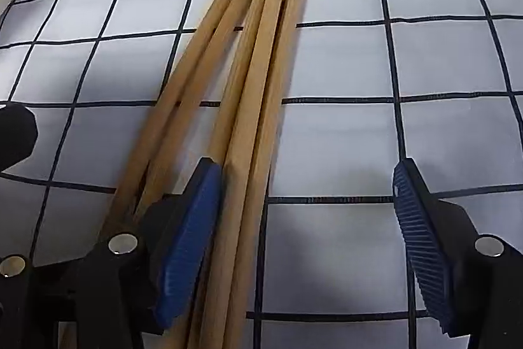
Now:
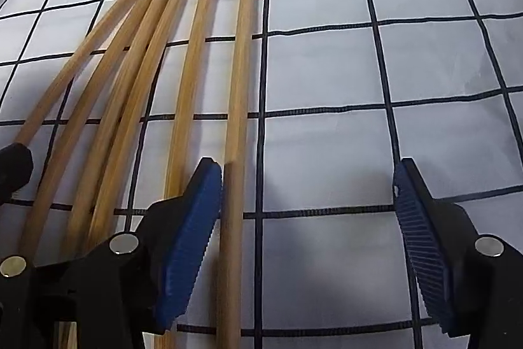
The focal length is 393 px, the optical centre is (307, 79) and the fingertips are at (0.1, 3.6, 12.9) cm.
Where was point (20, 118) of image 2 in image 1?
[100, 99]
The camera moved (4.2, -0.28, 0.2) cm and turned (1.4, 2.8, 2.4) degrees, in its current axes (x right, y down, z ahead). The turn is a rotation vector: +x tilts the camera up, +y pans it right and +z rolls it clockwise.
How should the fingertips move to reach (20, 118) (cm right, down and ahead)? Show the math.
Match in image 1: (100, 99)
Lens distortion: too large to triangulate
Estimated depth ≈ 15.1 cm
Right of the camera ≈ -13.8 cm
Down from the camera ≈ 1.8 cm
Offset = (right, down, depth) − fingertips = (-13.8, 1.8, 15.1) − (0.1, 3.6, 12.9) = (-13.9, -1.8, 2.2) cm
Between the fingers? no
